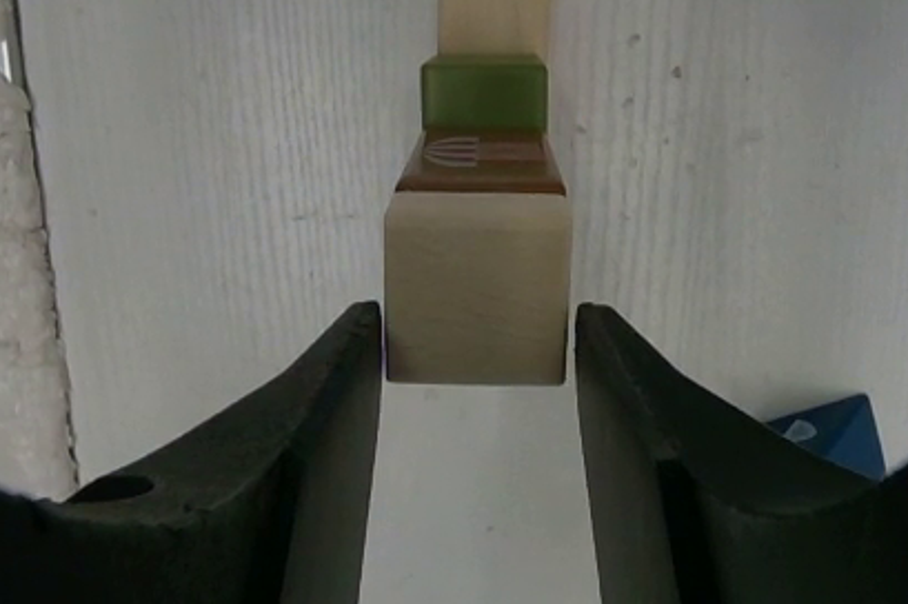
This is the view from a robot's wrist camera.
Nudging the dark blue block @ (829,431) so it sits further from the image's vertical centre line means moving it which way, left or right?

Right

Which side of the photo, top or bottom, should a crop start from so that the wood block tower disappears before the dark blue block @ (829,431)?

Top

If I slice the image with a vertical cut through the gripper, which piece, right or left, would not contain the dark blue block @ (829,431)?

Left

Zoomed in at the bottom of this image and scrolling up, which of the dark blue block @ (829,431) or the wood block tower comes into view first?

The dark blue block

